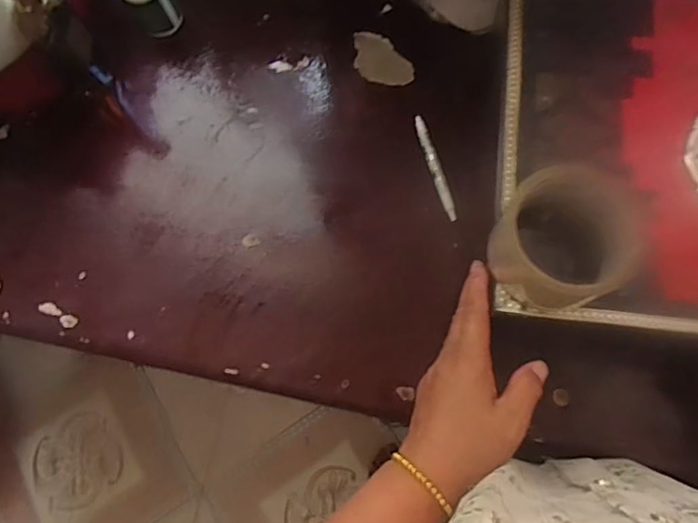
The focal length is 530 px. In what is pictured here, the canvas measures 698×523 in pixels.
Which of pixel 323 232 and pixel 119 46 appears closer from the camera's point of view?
pixel 323 232

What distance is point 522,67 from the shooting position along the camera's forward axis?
16.85 inches

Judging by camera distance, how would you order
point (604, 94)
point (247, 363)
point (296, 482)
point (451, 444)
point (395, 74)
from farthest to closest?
point (296, 482) → point (395, 74) → point (247, 363) → point (604, 94) → point (451, 444)

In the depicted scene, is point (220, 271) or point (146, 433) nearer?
point (220, 271)

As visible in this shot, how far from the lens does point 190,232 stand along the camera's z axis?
54.7cm

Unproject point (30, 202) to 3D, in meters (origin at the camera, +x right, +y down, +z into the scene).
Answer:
(-0.334, -0.062, 0.568)

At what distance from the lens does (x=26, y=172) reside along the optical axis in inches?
22.71

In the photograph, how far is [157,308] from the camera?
52.9 cm

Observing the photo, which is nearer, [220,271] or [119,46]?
[220,271]

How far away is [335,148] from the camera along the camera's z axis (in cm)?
56.3

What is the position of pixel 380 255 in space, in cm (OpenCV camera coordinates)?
(3.2, -0.7, 52.8)

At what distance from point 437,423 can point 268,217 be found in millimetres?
285

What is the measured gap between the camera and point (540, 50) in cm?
43.1

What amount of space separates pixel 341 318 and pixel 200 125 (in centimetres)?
26.4

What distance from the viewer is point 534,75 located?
425mm

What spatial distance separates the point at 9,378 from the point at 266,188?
116.5cm

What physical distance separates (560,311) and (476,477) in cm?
13.0

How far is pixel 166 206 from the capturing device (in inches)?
21.86

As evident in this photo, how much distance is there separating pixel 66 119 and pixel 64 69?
0.059 meters

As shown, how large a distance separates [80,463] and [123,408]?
14.8cm

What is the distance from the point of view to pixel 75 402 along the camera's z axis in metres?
1.311

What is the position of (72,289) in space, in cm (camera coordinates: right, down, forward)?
(-27.5, 2.7, 54.1)

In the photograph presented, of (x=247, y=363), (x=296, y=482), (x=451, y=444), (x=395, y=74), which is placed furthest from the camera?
(x=296, y=482)
